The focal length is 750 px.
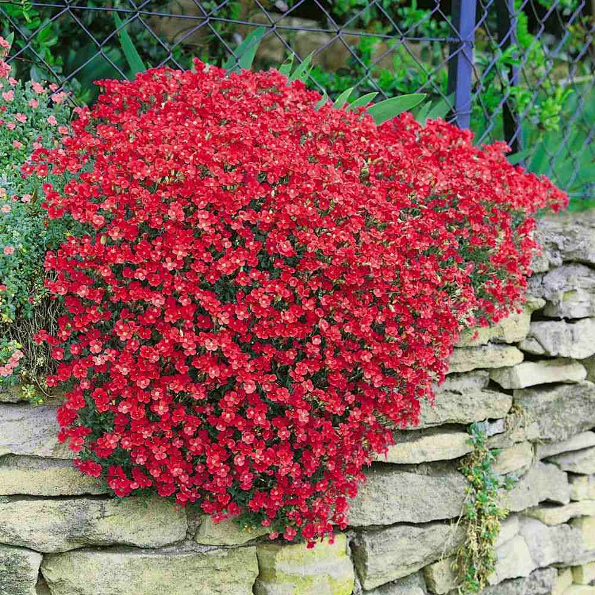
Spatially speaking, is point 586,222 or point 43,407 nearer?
point 43,407

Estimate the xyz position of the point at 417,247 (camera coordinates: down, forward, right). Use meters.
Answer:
(-0.15, 2.24, 0.36)

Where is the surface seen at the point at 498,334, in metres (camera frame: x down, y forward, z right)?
(0.14, 2.81, 0.75)

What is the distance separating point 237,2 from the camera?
13.9ft

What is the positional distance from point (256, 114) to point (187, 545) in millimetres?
1352

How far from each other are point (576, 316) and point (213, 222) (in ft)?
5.62

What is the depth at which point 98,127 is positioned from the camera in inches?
90.6

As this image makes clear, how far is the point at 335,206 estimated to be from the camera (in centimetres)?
217

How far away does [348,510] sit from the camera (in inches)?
93.3

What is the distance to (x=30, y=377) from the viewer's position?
216 cm

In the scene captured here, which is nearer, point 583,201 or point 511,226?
point 511,226

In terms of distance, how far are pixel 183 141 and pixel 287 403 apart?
80 centimetres

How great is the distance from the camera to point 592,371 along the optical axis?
3186 mm

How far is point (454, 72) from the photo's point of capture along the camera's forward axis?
11.3 feet

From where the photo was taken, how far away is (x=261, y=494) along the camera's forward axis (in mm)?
2066

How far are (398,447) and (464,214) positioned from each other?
0.82m

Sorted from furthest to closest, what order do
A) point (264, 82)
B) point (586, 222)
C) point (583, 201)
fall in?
point (583, 201), point (586, 222), point (264, 82)

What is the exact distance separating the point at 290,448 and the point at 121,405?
48 cm

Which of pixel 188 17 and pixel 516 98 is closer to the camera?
pixel 188 17

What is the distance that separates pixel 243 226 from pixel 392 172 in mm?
675

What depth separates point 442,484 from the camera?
2625 mm

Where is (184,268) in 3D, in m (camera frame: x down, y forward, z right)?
(-0.08, 2.05, -0.31)

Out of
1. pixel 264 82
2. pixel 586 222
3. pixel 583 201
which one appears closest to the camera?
pixel 264 82
